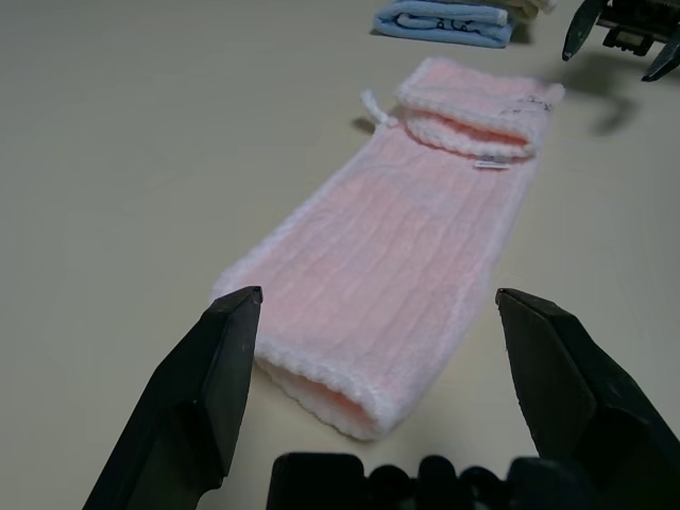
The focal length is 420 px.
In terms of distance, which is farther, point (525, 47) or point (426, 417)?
point (525, 47)

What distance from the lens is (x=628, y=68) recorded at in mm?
444

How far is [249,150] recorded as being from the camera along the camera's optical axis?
342mm

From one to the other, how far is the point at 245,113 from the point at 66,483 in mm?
321

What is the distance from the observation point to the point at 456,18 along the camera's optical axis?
49.7 cm

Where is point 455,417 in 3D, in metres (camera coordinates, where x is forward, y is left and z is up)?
(0.181, -0.049, -0.067)

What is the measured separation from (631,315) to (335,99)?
309 mm

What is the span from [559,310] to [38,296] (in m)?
0.262

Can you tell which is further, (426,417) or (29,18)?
(29,18)

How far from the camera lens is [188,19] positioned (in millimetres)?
610

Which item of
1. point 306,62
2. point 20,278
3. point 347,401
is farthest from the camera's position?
point 306,62

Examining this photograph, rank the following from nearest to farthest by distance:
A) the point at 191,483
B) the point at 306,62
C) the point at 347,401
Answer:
the point at 191,483
the point at 347,401
the point at 306,62

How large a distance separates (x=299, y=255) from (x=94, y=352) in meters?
0.116

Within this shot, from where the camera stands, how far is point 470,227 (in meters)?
0.254

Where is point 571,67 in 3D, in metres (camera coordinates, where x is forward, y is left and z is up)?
(0.451, -0.250, 0.213)

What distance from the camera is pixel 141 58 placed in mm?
503

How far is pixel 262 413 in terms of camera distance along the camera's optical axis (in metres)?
0.184

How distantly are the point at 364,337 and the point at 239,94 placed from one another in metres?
0.324

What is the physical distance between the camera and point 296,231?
0.258 meters

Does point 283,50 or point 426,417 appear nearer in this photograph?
point 426,417

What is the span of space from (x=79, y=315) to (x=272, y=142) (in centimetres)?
19.8

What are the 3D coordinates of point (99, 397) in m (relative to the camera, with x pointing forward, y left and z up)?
(0.191, 0.111, -0.062)

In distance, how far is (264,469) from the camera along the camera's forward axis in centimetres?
16.8
